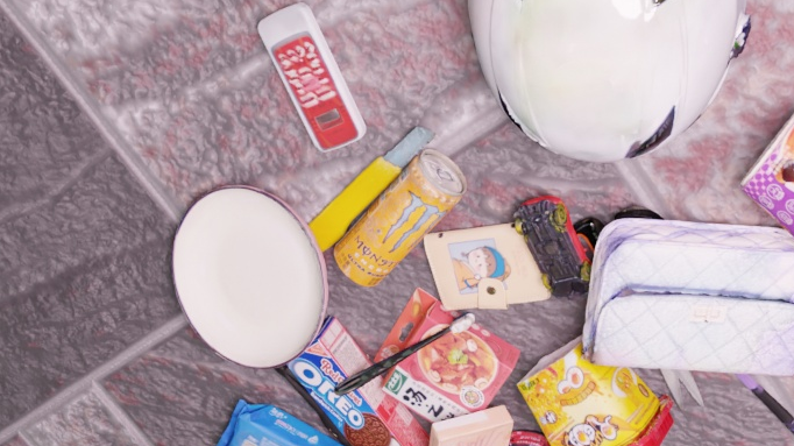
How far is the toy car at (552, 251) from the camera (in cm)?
99.4
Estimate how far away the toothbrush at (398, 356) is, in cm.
107.8
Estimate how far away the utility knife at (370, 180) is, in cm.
104.7
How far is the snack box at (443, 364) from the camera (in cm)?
111.1
